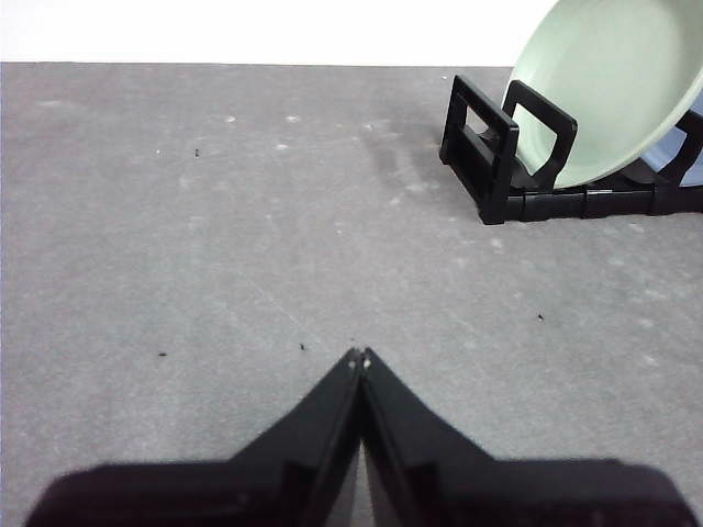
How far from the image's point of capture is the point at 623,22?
397mm

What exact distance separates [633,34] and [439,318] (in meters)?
0.282

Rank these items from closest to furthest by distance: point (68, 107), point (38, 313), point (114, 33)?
point (38, 313)
point (68, 107)
point (114, 33)

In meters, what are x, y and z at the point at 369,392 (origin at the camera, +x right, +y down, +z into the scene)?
(0.002, 0.027, 0.104)

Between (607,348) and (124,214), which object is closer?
(607,348)

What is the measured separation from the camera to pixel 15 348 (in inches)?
10.07

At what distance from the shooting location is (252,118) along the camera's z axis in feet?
1.701

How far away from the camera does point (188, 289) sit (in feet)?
0.986

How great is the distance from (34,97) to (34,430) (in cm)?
43.5

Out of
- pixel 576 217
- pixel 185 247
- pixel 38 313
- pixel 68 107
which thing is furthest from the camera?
pixel 68 107

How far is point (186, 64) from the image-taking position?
63.8cm

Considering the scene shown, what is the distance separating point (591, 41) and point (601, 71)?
35mm

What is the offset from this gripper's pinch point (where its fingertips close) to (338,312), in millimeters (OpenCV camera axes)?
(-12, 2, 161)

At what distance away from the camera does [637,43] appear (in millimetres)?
382

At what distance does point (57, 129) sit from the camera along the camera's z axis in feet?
1.519

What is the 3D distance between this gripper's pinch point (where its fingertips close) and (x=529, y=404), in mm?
150

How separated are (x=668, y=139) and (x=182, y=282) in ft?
1.346

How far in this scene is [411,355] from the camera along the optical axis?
0.888 ft

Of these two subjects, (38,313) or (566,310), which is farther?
(566,310)

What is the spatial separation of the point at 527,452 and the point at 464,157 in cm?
27.8

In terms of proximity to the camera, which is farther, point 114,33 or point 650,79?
point 114,33

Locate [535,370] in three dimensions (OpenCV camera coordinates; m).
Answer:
(0.094, 0.057, 0.267)

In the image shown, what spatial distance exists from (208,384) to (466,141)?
11.59 inches

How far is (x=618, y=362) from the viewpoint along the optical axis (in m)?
0.276

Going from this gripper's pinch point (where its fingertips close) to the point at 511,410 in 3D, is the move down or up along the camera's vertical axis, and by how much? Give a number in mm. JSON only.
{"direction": "down", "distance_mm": 45}

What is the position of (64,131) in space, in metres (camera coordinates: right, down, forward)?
(-0.271, -0.122, 0.460)

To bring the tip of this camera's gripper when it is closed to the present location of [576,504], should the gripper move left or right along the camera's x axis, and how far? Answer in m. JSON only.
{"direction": "right", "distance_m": 0.022}
